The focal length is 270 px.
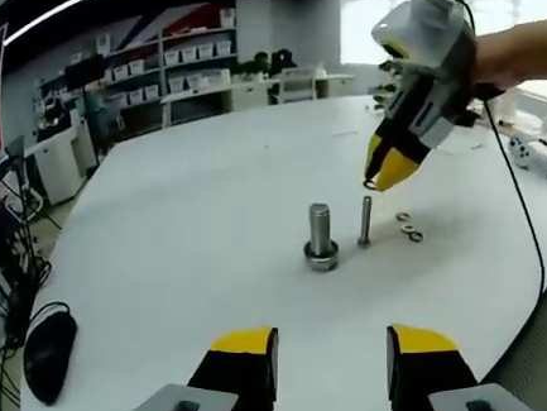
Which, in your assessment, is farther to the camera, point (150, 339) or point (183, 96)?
point (183, 96)

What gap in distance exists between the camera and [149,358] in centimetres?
19.4

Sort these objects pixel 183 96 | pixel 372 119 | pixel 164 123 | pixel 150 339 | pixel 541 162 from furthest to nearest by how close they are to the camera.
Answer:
pixel 164 123
pixel 183 96
pixel 372 119
pixel 541 162
pixel 150 339

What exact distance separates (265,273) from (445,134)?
0.730 ft

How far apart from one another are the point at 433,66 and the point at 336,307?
22.8 centimetres

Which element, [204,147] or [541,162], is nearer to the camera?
[541,162]

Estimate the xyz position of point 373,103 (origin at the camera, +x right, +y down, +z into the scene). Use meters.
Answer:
(0.438, -0.473, 1.095)

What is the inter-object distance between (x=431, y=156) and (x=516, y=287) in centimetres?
38.7

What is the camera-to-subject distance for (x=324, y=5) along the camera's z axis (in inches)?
152.03

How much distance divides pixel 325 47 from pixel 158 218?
483.1cm

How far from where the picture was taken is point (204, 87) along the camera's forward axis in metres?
3.004

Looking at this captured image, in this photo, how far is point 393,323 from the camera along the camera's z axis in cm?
19.5

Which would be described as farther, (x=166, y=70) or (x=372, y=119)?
(x=166, y=70)

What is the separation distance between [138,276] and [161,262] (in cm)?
3.5

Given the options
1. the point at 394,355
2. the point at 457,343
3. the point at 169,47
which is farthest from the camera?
the point at 169,47

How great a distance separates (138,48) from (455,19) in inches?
226.57

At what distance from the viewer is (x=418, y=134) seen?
20.5cm

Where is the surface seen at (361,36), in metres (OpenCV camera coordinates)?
(1.205, -2.594, 3.309)

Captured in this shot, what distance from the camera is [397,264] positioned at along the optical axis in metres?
0.253

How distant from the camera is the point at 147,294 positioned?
0.263m

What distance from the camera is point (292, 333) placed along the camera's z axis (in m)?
0.206

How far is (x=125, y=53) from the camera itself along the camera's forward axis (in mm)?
4106

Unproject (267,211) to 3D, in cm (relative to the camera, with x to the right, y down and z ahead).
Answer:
(-0.9, 0.9, 37.7)
